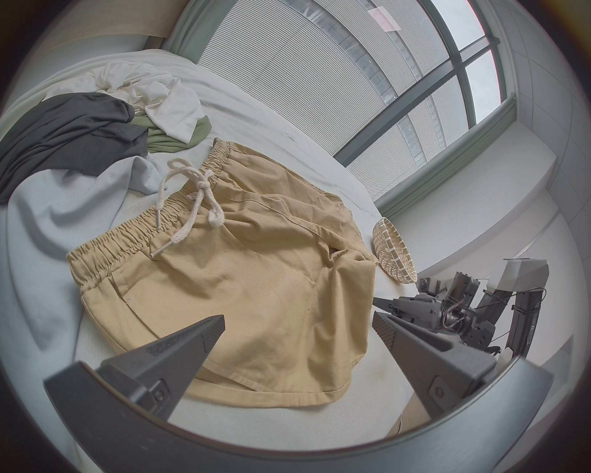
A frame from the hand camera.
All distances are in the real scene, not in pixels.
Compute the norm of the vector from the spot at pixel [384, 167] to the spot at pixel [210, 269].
approx 1.737 metres

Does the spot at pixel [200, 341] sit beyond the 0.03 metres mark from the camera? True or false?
True

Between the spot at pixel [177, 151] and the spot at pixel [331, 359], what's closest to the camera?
I'd say the spot at pixel [331, 359].

